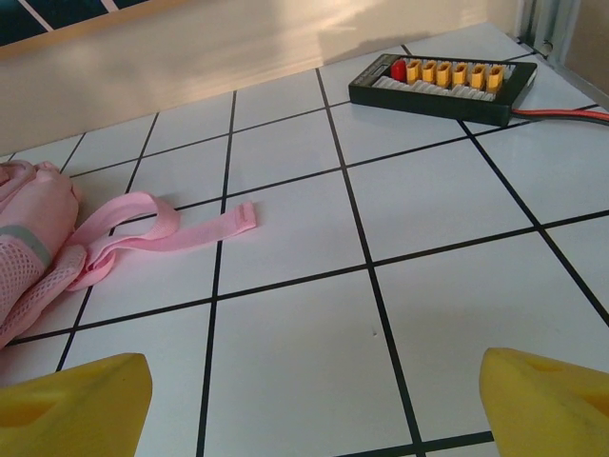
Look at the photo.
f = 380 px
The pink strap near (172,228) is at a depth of 29.1 centimeters.
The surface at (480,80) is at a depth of 29.8 centimeters.
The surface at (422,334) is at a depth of 19.1 centimeters.
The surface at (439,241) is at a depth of 22.7 centimeters.
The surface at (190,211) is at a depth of 30.7 centimeters.
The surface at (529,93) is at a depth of 30.4 centimeters.
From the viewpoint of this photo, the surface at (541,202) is 22.9 centimeters away.
